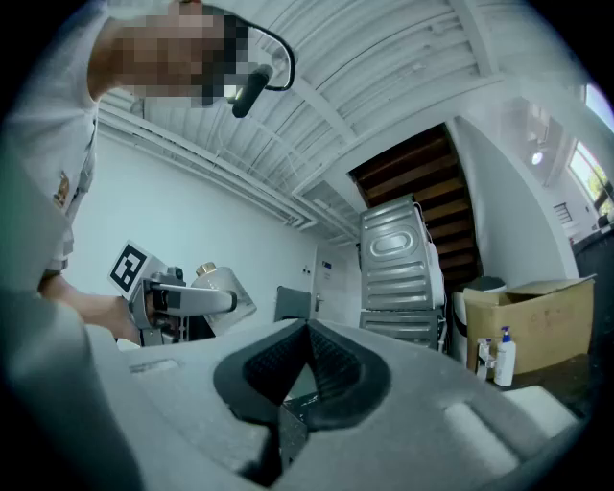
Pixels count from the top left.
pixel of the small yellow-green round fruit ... no small yellow-green round fruit visible
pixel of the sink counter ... not in view
